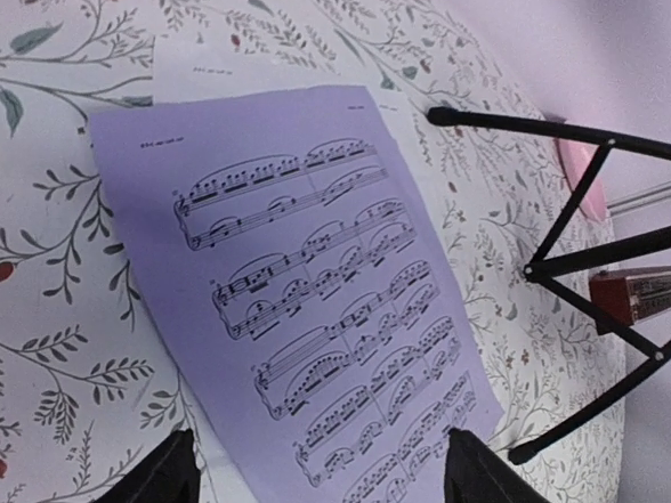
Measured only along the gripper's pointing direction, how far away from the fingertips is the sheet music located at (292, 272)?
12.1 cm

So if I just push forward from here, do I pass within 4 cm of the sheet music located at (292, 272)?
Yes

